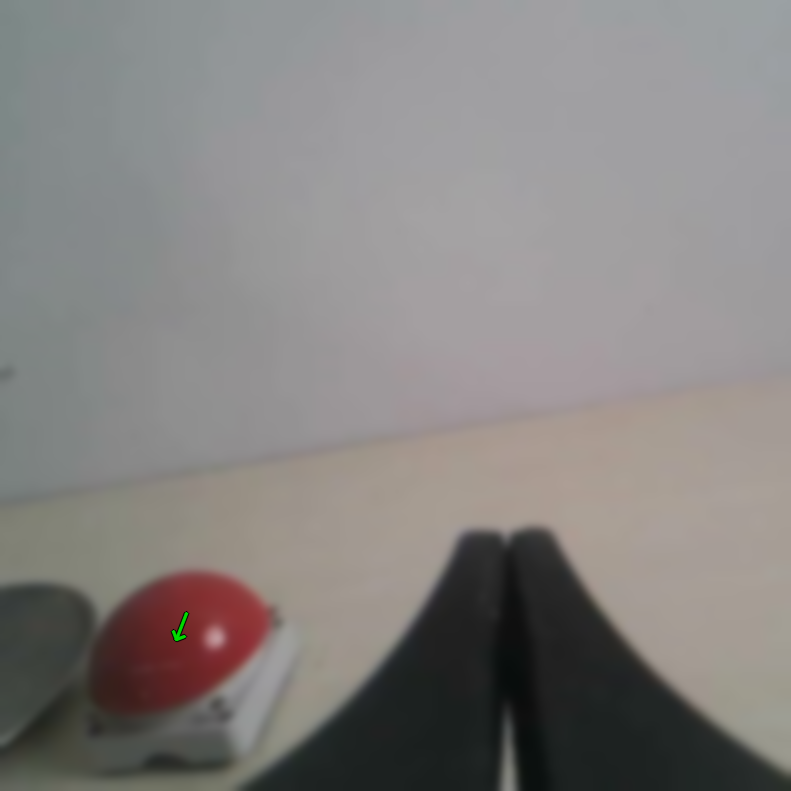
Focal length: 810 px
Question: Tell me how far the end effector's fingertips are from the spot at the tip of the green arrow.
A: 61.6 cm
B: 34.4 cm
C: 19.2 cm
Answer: B

